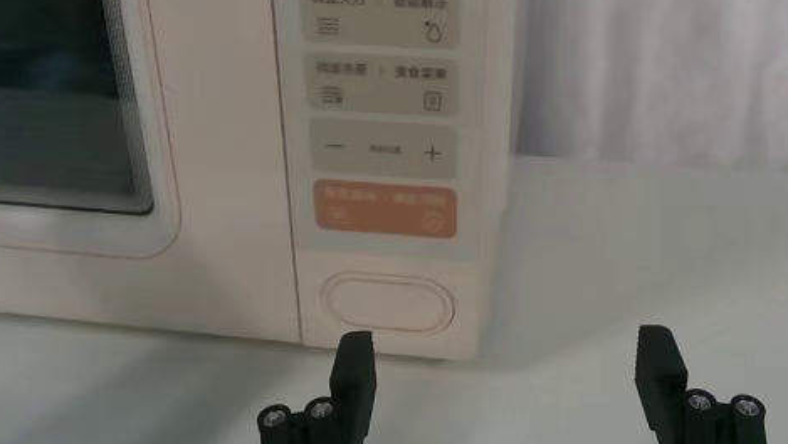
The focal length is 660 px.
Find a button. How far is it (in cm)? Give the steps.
Pixel: (362, 300)
Edges: (322, 296), (453, 309)
Size in the image = √((453 - 322)² + (309 - 296)²) = 132 px
True size ≈ 5.8 cm
Distance = focal length · true size / size in the image = 660 · 5.8 / 132 = 29.0 cm
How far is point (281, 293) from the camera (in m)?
0.292
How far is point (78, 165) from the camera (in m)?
0.287
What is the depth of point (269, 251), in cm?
28.5
